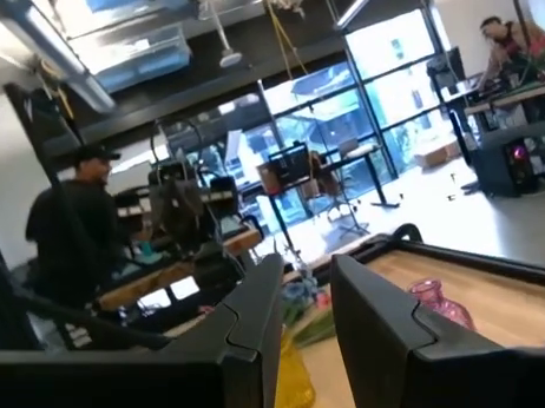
tool tip to the yellow vase located at <295, 390> along axis - 24cm
Fingers up or down in cam image for the yellow vase located at <295, 390> - Down
